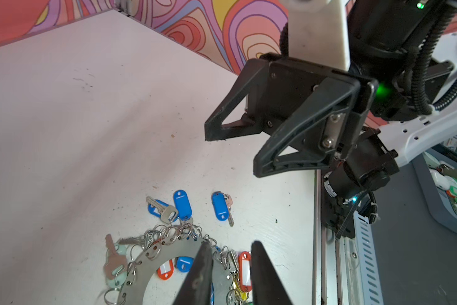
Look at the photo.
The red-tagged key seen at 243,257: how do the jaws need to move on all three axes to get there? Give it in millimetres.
right by 20, then down by 212, then forward by 146

